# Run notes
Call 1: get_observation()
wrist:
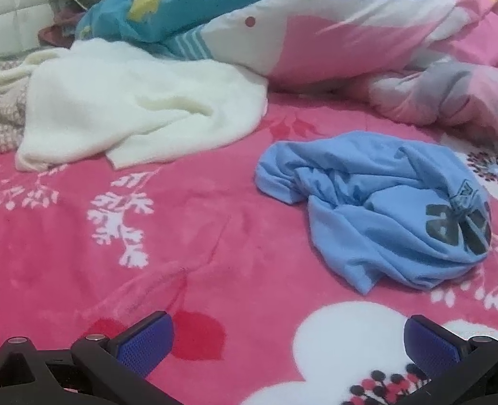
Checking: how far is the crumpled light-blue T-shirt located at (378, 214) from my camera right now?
approximately 30.6 cm
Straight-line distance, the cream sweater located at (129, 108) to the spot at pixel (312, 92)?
approximately 40.1 cm
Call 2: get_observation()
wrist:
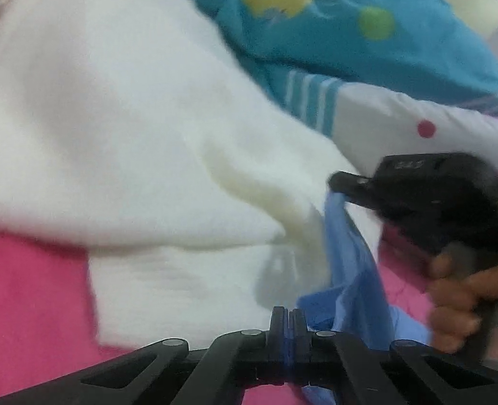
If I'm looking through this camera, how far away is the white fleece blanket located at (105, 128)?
approximately 18.4 cm
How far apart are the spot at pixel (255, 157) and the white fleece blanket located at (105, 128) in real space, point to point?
approximately 13.8 cm
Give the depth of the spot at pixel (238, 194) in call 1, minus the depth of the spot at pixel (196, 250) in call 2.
20.2 cm
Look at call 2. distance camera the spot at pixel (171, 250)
approximately 19.0 cm
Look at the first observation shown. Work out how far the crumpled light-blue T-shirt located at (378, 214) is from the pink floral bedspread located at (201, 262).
approximately 16.2 cm
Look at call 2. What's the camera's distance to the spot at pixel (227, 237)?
approximately 22.4 cm
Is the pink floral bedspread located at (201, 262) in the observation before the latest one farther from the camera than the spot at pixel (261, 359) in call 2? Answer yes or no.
yes
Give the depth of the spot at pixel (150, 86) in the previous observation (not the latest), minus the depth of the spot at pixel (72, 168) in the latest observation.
39.9 cm
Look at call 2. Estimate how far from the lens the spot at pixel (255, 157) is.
approximately 29.3 cm
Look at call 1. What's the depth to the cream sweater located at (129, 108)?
approximately 51.1 cm
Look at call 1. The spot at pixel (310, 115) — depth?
approximately 65.0 cm
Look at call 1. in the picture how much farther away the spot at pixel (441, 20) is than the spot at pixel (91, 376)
approximately 51.7 cm
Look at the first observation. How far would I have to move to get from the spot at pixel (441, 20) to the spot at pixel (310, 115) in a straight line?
approximately 35.6 cm
